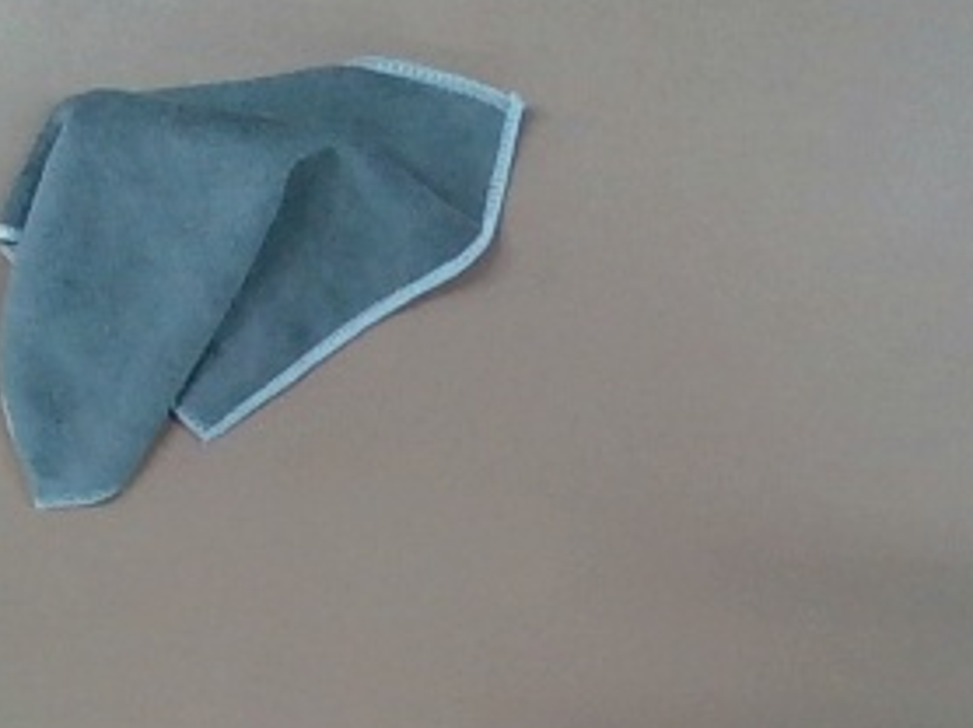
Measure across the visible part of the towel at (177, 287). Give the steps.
True size ≈ 20.3 cm
Opposite edges: (4, 308), (480, 252)
Size in the image = √((480 - 4)² + (308 - 252)²) = 479 px
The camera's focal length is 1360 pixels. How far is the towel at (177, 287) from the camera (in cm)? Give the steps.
Distance from the camera = focal length · true size / size in the image = 1360 · 20.3 / 479 = 57.6 cm
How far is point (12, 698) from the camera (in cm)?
62.3
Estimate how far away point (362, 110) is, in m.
0.559
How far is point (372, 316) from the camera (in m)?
0.581
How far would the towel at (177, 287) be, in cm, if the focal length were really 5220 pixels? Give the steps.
Distance from the camera = focal length · true size / size in the image = 5220 · 20.3 / 479 = 221.2 cm
